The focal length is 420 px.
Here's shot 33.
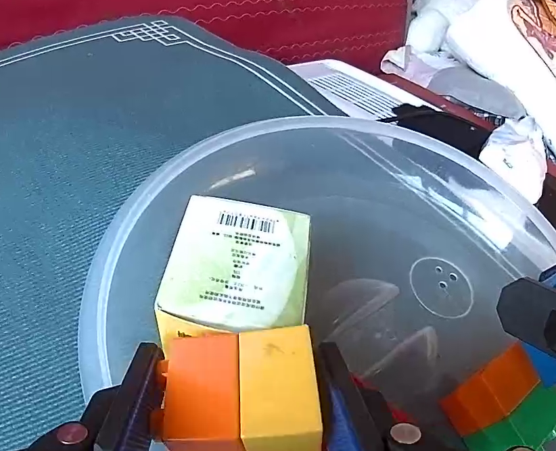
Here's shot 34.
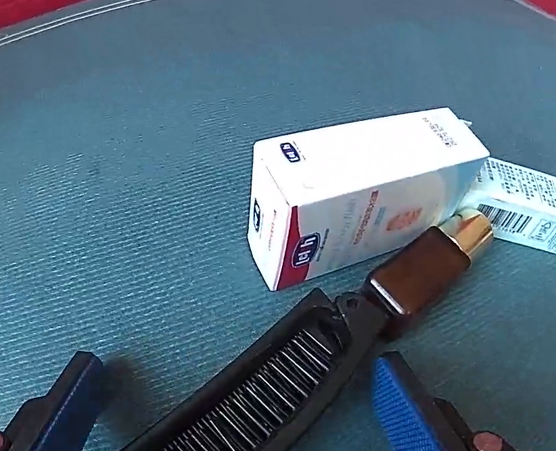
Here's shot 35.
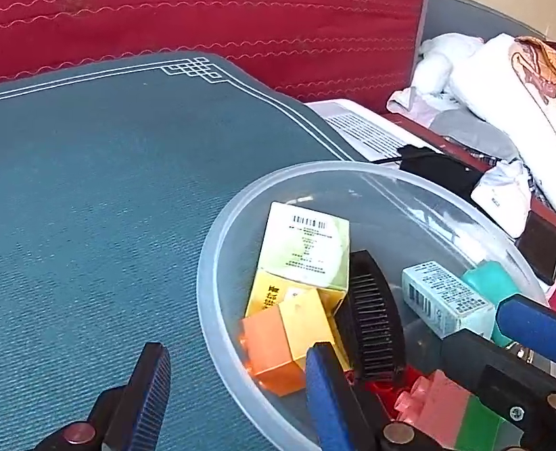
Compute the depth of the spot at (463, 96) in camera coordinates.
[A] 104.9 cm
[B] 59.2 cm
A
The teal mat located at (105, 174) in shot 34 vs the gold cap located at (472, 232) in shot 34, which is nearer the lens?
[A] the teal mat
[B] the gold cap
B
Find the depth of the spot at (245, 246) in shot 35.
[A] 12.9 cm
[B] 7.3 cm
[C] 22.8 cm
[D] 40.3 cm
C
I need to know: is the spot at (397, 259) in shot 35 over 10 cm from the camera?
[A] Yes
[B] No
A
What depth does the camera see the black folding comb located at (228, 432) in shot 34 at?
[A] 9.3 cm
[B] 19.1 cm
A
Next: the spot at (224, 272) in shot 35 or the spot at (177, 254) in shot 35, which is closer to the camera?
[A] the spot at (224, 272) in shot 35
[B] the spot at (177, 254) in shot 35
A
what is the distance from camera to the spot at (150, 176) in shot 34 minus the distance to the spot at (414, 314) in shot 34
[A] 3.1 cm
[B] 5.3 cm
B
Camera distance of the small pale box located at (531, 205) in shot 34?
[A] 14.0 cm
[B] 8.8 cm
A
